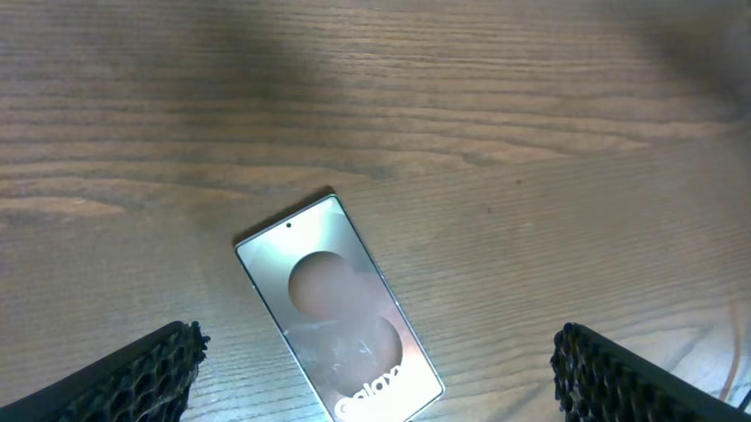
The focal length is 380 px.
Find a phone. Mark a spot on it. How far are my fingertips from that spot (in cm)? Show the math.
Where the fingertips would meet: at (374, 346), depth ~ 9.5 cm
Phone: at (313, 273), depth ~ 25.4 cm
Forward = object depth - fingertip depth = 25.4 - 9.5 = 15.9 cm
Right of the fingertips ~ -4.2 cm
Down from the fingertips ~ 0.8 cm
Total distance = sqrt(forward**2 + right**2 + down**2) = sqrt(15.9**2 + (-4.2)**2 + 0.8**2) = 16.5 cm
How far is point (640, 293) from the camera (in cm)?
34.2
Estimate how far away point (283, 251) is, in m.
0.249
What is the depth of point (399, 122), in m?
0.294
